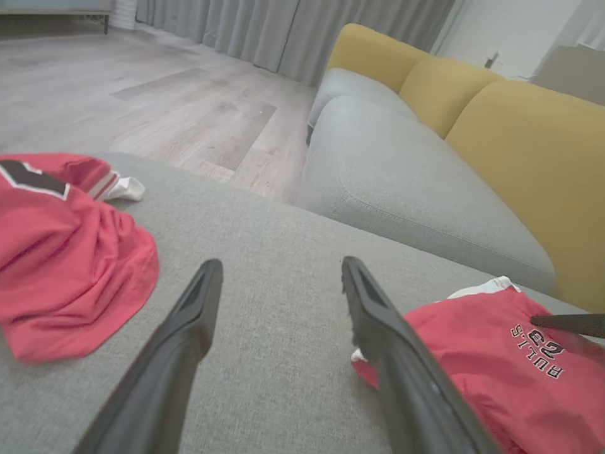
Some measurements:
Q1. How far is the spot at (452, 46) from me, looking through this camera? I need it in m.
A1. Roughly 2.77 m

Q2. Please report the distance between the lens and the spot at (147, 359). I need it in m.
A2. Roughly 0.06 m

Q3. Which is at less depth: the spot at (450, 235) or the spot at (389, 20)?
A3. The spot at (450, 235)

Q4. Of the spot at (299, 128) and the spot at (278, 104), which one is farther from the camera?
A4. The spot at (278, 104)

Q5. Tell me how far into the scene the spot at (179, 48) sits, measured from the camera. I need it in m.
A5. Roughly 2.82 m

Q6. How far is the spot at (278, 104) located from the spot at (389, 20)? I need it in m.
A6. Roughly 1.78 m

